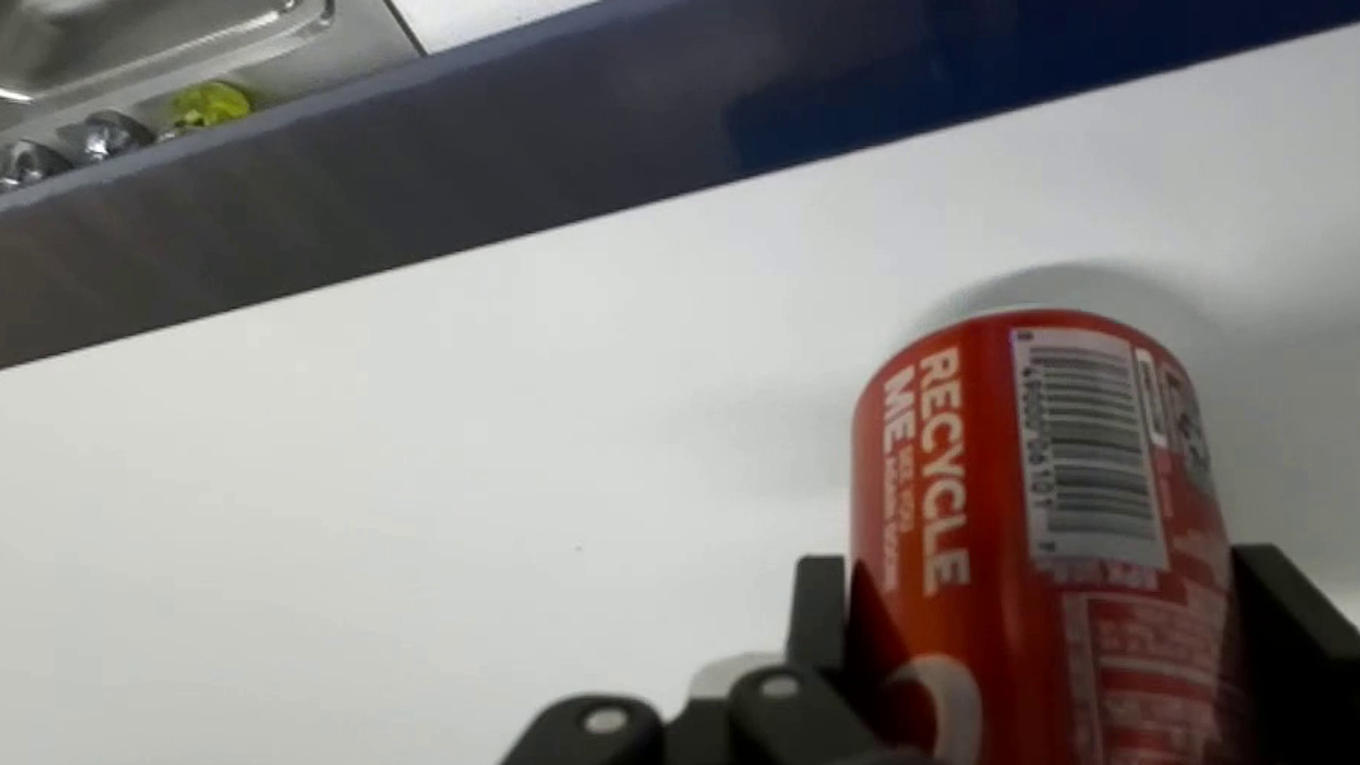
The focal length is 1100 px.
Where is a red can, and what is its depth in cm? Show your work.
Pixel: (1042, 574)
Edge pixels: (853, 633), (1229, 558)
Apparent size = √((1229 - 853)² + (633 - 558)²) = 383 px
Physical size ≈ 5.2 cm
Distance = focal length · physical size / apparent size = 1100 · 5.2 / 383 = 14.9 cm
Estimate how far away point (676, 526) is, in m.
0.242
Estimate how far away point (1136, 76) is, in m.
0.152
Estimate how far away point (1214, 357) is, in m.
0.192
